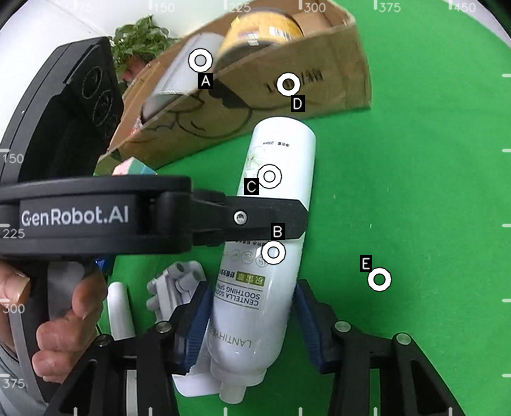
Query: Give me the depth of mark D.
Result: 6 in.
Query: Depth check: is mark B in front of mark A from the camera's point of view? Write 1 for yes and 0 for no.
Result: 1
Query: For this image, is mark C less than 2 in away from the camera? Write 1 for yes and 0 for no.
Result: 0
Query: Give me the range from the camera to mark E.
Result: 4 in.
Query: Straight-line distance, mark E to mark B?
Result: 3 in.
